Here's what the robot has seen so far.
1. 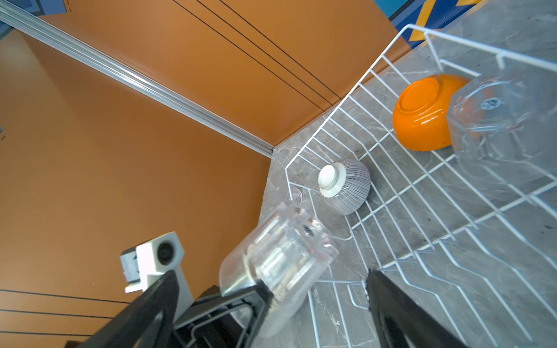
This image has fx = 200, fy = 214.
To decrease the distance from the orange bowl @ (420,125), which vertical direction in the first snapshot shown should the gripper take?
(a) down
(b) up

b

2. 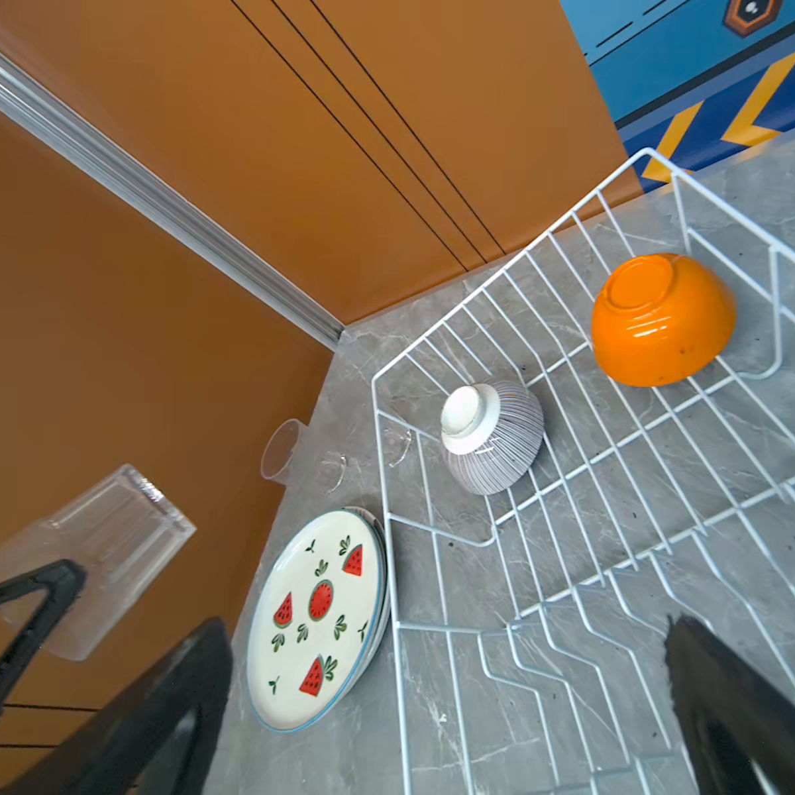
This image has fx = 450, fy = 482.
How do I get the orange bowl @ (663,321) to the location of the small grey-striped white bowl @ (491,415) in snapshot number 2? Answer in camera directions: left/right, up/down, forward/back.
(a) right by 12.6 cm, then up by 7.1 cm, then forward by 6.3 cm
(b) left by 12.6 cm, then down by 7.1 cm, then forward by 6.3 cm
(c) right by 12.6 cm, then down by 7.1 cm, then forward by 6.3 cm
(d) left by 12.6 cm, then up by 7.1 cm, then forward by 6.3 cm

b

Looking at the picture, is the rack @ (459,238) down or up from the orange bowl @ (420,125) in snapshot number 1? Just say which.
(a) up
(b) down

b

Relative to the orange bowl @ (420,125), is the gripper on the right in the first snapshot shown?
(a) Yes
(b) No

b

